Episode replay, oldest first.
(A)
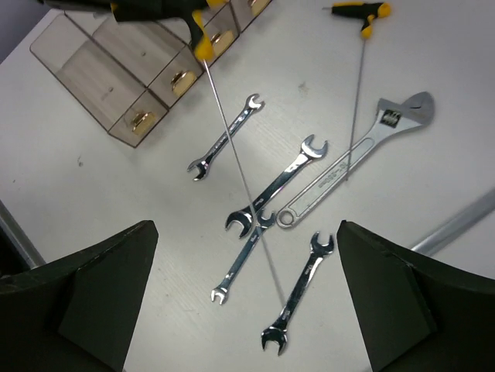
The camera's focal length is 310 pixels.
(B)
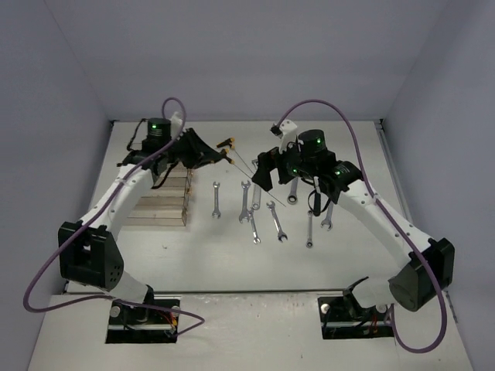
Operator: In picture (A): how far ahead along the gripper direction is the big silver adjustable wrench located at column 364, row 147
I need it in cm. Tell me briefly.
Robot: About 20.2 centimetres.
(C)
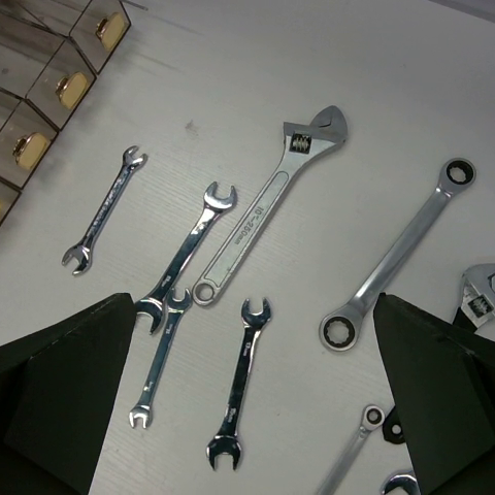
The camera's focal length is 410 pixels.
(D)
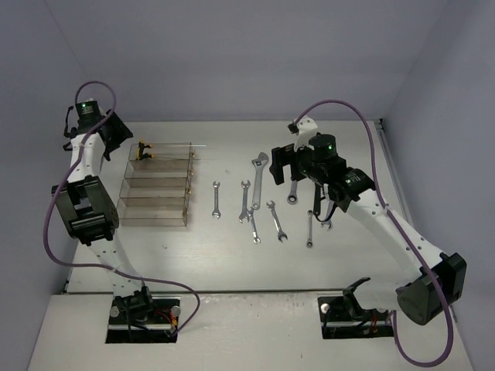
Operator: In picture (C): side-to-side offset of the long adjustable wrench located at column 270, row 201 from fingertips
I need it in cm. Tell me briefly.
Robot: Around 1.8 centimetres to the right.
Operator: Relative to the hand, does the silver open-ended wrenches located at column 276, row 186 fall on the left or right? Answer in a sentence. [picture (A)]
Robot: I'm going with right.
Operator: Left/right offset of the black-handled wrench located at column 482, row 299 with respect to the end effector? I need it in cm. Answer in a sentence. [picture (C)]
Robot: It's 21.0 centimetres to the right.
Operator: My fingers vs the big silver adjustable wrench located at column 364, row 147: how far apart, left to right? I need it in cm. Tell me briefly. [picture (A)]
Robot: Estimate: 14.8 centimetres to the right.
